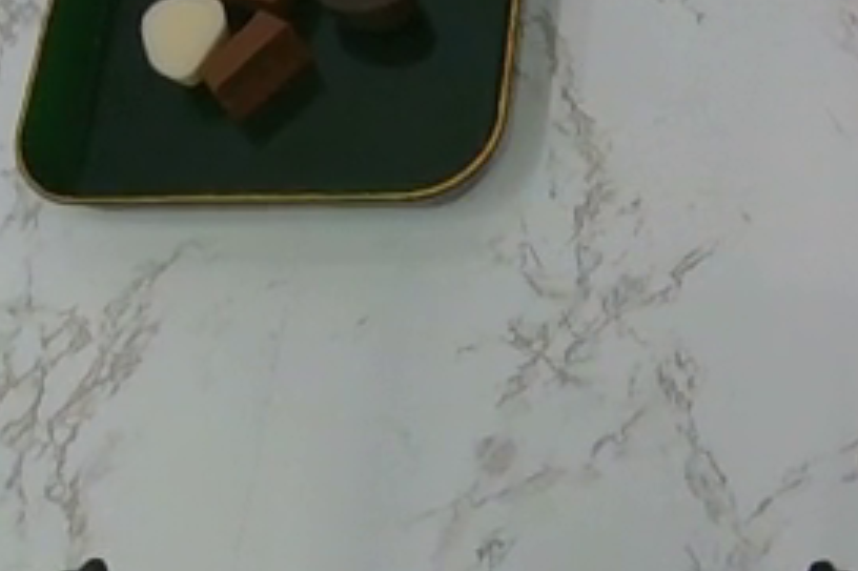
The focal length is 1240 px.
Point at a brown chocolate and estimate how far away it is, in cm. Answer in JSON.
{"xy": [263, 58], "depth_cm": 43.2}
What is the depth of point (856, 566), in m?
0.36
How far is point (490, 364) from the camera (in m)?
0.40
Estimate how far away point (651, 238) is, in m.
0.40
